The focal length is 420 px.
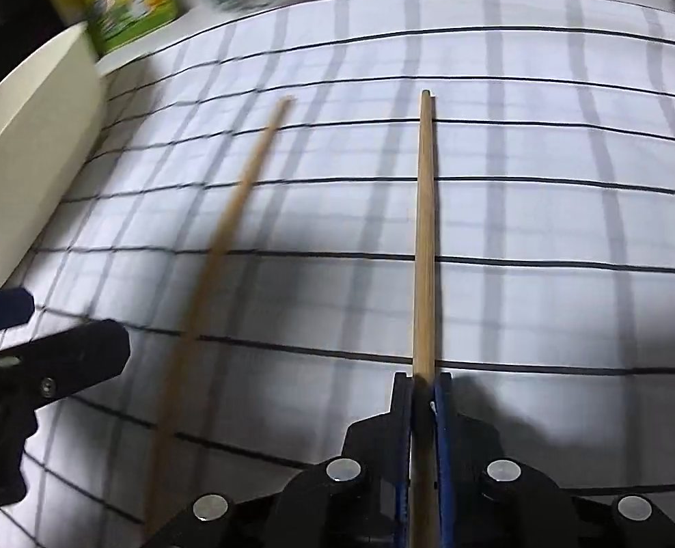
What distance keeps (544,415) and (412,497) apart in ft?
0.155

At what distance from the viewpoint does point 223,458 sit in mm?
134

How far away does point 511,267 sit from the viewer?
140 mm

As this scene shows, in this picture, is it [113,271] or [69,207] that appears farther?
[69,207]

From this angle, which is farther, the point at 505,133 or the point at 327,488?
the point at 505,133

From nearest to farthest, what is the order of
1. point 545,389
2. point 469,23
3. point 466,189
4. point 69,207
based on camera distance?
point 545,389 → point 466,189 → point 469,23 → point 69,207

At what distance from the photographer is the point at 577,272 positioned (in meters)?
0.130

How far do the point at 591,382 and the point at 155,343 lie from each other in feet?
0.550

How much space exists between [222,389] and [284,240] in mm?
65

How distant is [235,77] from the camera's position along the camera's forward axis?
262mm

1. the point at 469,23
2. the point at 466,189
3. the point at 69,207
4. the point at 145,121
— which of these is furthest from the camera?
the point at 145,121

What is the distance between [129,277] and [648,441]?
0.227m

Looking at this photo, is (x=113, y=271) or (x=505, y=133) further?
(x=113, y=271)

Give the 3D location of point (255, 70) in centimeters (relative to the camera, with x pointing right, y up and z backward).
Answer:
(-6.1, 13.7, -25.9)

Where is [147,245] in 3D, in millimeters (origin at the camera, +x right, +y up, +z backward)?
(-98, 15, -200)

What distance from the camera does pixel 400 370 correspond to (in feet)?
0.437

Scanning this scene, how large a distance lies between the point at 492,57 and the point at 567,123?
0.221 feet

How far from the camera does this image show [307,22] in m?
0.248

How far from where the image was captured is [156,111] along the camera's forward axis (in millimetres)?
275

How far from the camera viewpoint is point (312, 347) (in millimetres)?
146

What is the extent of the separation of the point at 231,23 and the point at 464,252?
260 millimetres

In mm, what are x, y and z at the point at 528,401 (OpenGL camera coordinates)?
(57, -39, -115)

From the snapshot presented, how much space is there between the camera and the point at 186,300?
174mm
